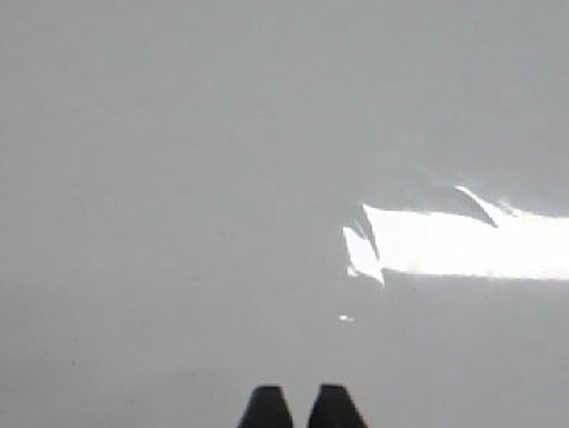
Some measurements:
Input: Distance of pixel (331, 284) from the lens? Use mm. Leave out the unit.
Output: 181
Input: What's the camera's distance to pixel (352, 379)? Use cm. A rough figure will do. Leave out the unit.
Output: 17
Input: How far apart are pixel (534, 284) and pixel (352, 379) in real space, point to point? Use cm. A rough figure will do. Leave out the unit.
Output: 5
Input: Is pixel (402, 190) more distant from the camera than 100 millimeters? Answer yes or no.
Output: yes
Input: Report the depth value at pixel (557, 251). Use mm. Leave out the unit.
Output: 184
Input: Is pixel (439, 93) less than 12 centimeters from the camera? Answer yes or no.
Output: no
